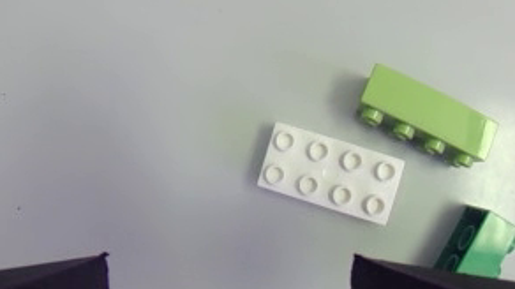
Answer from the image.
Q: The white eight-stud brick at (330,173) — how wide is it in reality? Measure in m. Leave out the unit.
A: 0.030
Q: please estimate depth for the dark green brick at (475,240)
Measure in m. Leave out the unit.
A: 0.150
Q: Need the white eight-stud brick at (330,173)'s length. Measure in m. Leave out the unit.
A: 0.063
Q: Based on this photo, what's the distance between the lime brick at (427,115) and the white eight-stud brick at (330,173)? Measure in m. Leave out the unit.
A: 0.051
